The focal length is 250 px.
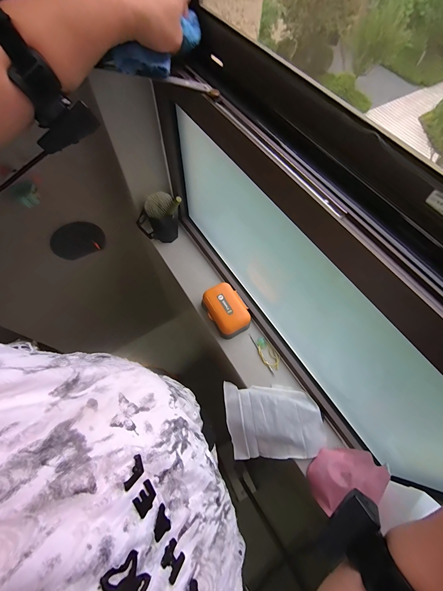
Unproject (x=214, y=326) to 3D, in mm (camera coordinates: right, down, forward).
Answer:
(-16, 75, 605)

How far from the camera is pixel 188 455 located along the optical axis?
253 mm

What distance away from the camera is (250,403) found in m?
0.521

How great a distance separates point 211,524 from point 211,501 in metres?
0.018

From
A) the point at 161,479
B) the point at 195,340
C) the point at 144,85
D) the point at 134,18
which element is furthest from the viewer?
the point at 195,340

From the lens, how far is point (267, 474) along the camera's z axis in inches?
48.44

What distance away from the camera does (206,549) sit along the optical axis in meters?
0.218

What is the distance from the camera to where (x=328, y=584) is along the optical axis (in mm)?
264

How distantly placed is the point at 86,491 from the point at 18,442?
0.053 meters

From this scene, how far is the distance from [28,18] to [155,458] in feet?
1.298

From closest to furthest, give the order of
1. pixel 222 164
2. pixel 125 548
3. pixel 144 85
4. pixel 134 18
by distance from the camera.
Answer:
pixel 125 548 → pixel 134 18 → pixel 144 85 → pixel 222 164

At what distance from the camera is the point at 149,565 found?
0.175 m

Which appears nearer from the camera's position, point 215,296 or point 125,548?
point 125,548

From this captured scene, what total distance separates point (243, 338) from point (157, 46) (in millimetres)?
518

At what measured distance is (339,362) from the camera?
0.567 metres

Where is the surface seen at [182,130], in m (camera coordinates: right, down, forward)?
(-0.080, -0.335, 0.507)

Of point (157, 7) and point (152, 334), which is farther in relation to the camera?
point (152, 334)

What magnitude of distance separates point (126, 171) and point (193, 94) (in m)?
0.202

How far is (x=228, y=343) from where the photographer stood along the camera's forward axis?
0.598 meters

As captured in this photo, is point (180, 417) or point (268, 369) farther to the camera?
point (268, 369)

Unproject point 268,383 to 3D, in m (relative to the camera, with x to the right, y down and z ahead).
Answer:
(0.105, 0.195, 0.555)

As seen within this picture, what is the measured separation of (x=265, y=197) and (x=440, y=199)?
42.9 cm

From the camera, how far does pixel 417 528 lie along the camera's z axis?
0.237 meters
